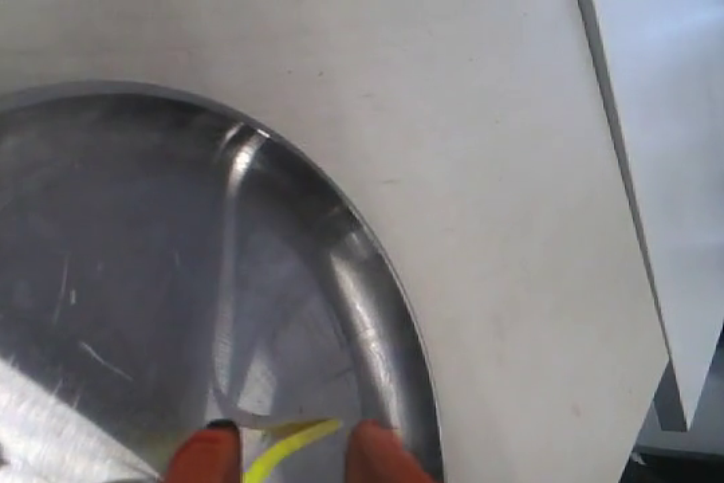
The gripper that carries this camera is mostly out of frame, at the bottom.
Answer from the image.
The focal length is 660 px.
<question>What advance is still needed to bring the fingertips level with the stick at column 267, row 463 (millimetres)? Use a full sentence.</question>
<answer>Ignoring sideways offset, the stick at column 267, row 463 is ahead of the fingertips along the gripper's pointing direction by 97 mm.</answer>
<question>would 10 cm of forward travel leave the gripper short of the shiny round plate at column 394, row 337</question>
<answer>Yes.</answer>
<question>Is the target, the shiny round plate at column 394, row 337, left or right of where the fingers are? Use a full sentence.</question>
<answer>To grasp the shiny round plate at column 394, row 337, the jaws have to slide right.</answer>
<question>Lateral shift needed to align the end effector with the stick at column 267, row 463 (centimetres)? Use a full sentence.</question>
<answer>Lining my fingers up with the stick at column 267, row 463 takes a sideways move of 1.1 cm to the left.</answer>
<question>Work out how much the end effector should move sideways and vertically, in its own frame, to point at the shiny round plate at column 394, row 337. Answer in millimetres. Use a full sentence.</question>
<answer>To line the gripper up with the shiny round plate at column 394, row 337 in its own frame, it should move 42 mm to the right and 47 mm down.</answer>
